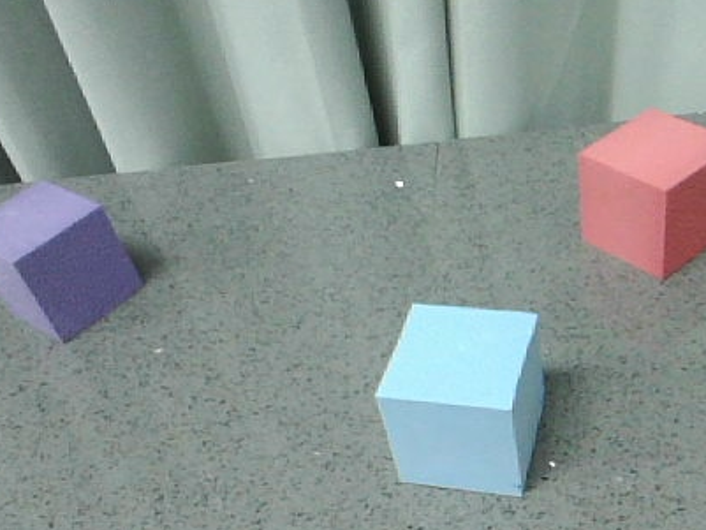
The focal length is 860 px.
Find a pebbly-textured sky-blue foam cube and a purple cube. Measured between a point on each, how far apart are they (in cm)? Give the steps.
Pebbly-textured sky-blue foam cube: pixel (458, 397), depth ≈ 36.1 cm
Purple cube: pixel (48, 250), depth ≈ 47.7 cm
Difference in the image plane ≈ 24.0 cm
Depth difference = 47.7 − 36.1 = 11.6 cm
Total distance = √(difference in the image plane² + depth difference²) = √(24.0² + 11.6²) = 26.7 cm
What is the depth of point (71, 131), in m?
0.655
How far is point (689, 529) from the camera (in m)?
0.374
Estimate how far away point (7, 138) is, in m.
0.633
